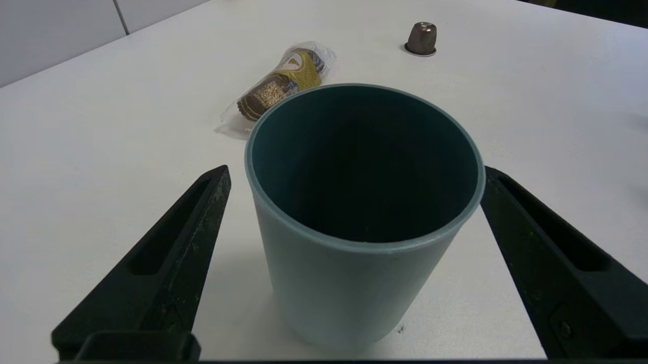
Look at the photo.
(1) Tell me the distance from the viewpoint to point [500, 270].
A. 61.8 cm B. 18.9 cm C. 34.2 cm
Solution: B
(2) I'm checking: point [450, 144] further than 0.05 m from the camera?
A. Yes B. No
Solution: A
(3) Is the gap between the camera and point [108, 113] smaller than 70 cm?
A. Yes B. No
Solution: A
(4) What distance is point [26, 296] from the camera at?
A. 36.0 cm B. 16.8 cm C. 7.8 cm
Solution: B
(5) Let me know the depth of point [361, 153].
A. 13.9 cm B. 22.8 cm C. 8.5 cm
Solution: A
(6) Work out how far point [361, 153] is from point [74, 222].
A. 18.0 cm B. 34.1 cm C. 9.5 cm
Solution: A
